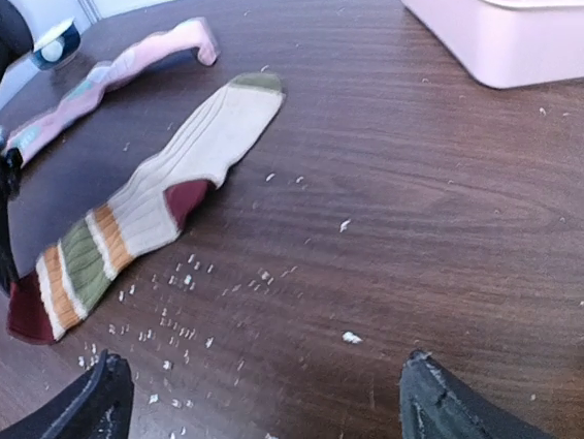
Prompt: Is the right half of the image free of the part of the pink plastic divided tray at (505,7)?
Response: no

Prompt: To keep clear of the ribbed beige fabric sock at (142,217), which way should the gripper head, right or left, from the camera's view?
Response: right

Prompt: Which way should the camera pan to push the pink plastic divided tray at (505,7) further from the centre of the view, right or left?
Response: left

